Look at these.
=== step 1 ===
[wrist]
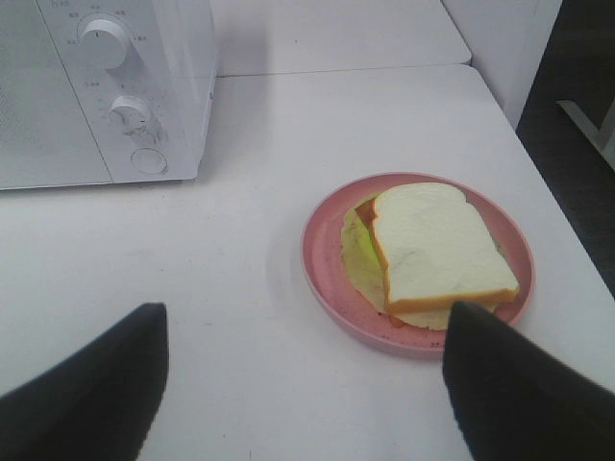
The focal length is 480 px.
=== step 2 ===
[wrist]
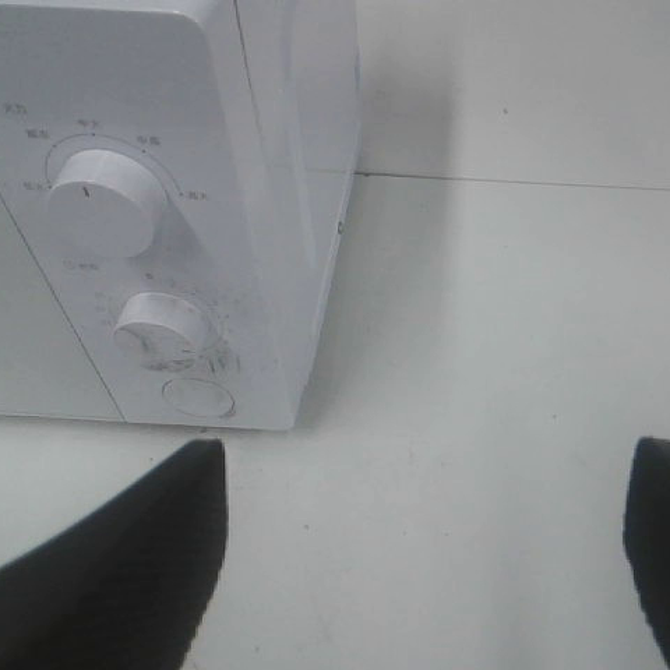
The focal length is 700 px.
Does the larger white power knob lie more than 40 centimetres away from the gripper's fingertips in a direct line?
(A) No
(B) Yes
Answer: A
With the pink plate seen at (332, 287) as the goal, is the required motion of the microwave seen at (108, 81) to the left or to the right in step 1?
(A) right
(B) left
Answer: A
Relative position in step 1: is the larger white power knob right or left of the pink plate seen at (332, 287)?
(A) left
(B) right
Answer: A
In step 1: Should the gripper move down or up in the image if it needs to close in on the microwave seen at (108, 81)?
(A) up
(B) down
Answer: A
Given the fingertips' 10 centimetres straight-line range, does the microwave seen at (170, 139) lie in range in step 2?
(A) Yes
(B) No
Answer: B
